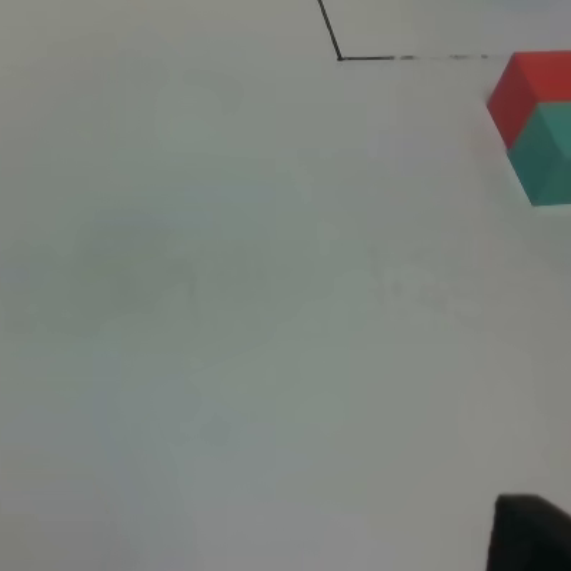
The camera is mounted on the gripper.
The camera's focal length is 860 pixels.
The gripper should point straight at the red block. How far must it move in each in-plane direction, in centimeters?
Approximately 19.0 centimeters to the right and 0.7 centimeters up.

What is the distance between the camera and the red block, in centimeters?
The camera is 48.5 centimeters from the red block.

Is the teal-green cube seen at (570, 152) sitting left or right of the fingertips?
For the teal-green cube seen at (570, 152), it's right.

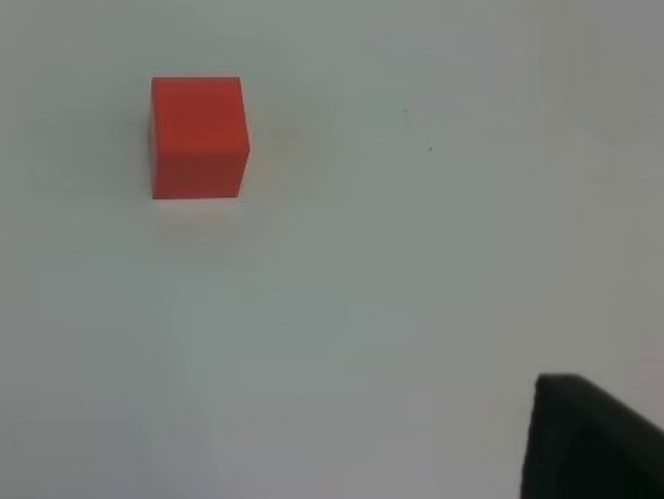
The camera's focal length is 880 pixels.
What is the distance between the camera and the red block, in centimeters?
The camera is 37.8 centimeters from the red block.

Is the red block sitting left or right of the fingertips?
For the red block, it's left.

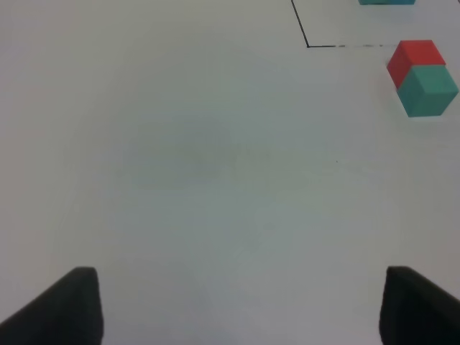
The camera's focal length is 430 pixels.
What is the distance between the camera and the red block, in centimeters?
The camera is 48.3 centimeters from the red block.

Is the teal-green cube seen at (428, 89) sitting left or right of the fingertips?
For the teal-green cube seen at (428, 89), it's right.

